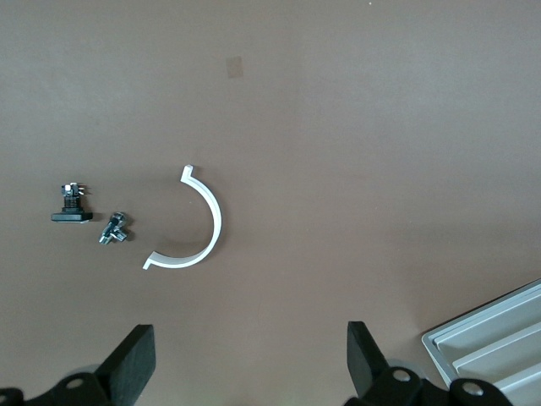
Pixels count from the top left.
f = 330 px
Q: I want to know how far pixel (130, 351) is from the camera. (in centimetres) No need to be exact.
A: 13 centimetres or so.
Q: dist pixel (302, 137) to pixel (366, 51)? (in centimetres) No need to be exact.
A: roughly 16 centimetres
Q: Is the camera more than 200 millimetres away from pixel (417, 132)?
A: yes
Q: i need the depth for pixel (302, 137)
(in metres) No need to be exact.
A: Approximately 0.51 metres.
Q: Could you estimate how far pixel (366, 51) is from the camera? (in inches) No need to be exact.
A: About 19 inches.
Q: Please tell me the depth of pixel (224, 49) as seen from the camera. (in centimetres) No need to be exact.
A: The depth is 48 centimetres.
